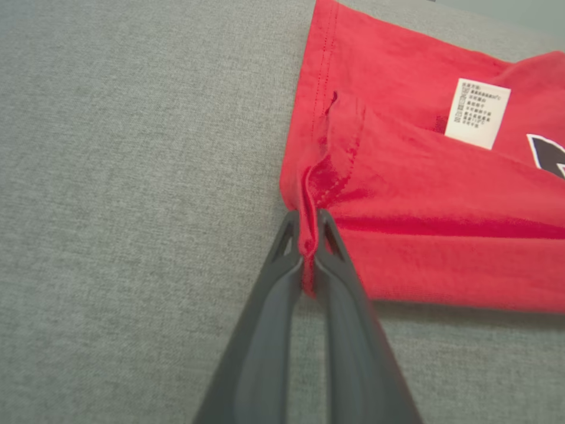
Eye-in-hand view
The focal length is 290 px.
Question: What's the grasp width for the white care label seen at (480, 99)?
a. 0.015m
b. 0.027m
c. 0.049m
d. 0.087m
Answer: b

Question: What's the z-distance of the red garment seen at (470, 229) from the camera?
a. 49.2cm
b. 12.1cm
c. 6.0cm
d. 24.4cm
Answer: b

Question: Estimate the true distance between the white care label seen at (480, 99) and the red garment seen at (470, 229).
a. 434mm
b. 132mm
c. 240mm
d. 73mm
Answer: d

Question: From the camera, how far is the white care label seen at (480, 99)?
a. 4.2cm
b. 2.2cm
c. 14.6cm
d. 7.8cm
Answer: c

